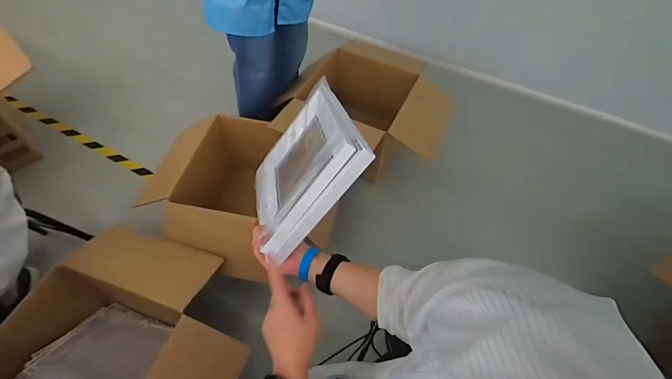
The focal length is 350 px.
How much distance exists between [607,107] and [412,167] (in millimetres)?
705

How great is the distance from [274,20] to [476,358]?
1.16 m

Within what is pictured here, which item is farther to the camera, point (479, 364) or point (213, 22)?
point (213, 22)

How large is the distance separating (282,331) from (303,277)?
0.420ft

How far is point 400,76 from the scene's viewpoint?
138.9 cm

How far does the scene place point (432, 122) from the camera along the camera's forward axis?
45.44 inches

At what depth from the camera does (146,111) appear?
2558mm

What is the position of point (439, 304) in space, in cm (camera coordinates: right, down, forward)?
(9.1, 10.1, 30.3)

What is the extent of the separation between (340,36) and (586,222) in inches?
42.79

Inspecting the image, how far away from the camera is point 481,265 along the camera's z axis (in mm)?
328

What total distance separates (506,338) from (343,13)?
2449mm

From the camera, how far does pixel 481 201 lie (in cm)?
105.7

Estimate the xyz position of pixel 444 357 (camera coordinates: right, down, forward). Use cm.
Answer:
(7.9, 12.2, 25.1)

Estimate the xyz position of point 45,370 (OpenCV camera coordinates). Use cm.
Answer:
(-75.1, 46.6, 89.3)

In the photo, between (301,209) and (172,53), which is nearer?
(301,209)

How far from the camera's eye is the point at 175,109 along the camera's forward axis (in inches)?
103.19

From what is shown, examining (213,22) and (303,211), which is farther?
(213,22)

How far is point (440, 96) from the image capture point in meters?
1.10

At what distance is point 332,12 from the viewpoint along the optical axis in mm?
2370

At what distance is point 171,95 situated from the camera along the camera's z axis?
2580 mm

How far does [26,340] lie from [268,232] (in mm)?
794

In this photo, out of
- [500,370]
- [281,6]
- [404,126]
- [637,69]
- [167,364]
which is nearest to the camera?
[500,370]

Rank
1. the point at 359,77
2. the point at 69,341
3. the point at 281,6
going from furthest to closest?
the point at 359,77
the point at 281,6
the point at 69,341
